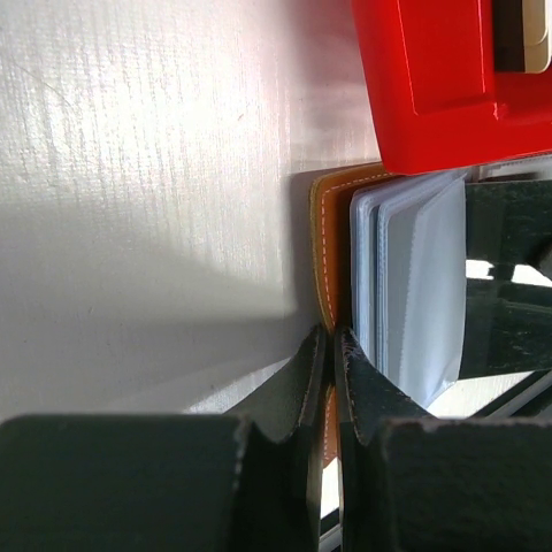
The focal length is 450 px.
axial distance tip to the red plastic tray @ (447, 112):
0.8cm
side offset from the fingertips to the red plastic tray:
2.6cm right
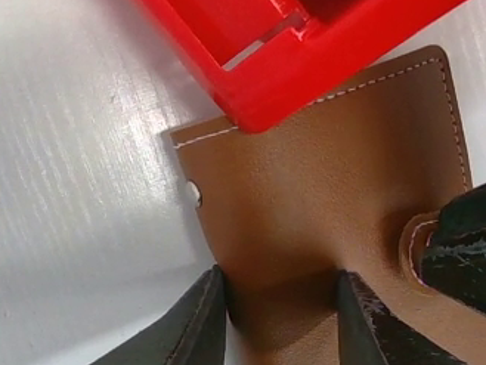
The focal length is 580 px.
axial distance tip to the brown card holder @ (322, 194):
1.7cm
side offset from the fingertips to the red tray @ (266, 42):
0.3cm left
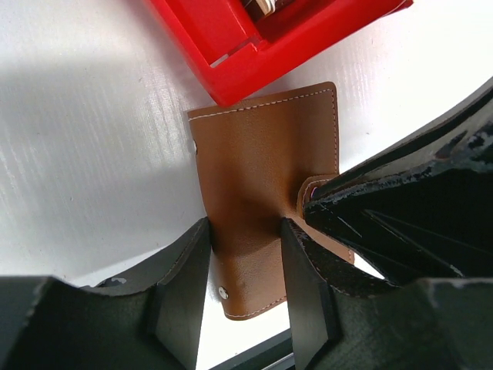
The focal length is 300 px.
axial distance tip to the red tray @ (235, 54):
1.6cm
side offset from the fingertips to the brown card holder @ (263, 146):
0.8cm right
